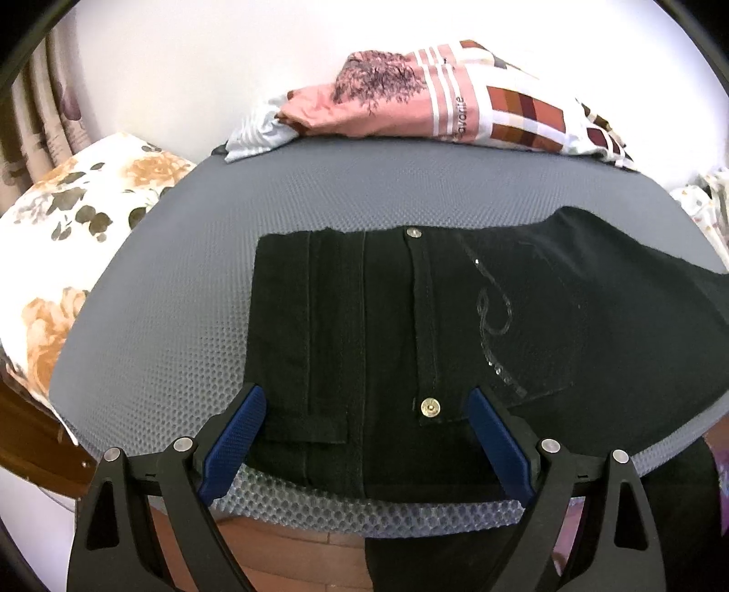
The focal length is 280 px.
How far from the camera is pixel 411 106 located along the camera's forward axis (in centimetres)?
35.4

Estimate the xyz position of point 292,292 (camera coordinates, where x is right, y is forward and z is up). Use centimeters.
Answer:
(-4.2, 15.3, 0.9)

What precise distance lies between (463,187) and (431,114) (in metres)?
0.17

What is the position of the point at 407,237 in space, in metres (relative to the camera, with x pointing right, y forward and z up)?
(0.027, 0.178, 0.046)

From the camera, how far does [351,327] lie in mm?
144

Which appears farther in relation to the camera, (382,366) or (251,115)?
(251,115)

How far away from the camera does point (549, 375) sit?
137mm

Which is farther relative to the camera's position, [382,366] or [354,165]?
[354,165]

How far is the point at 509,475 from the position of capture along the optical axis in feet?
0.22

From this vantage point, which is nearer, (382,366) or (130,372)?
(382,366)

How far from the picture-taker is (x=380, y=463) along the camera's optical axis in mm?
112

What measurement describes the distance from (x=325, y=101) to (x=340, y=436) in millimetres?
538

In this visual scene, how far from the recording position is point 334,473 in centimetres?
10.8

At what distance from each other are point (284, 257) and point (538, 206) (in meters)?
0.30

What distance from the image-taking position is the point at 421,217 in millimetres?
268

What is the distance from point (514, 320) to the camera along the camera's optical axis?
155 millimetres

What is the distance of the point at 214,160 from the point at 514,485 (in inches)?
26.65
